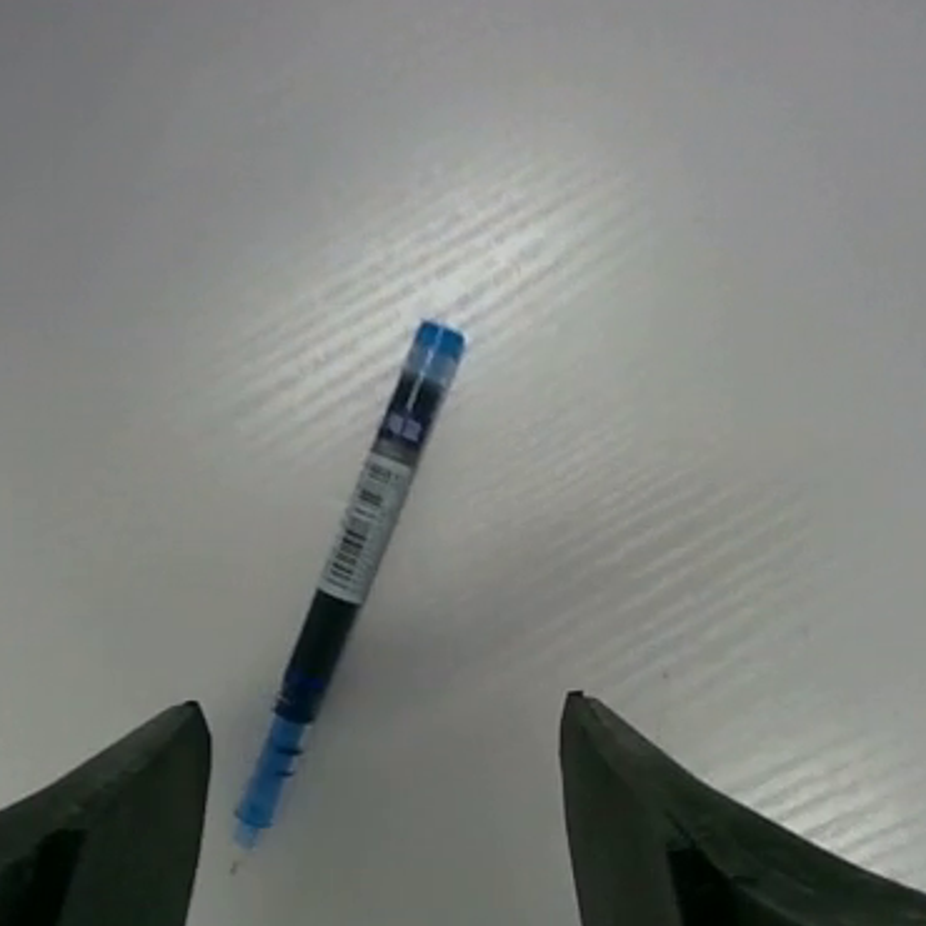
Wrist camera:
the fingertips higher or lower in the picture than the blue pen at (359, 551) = lower
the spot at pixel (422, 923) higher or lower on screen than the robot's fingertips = lower
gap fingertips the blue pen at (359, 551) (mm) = 61
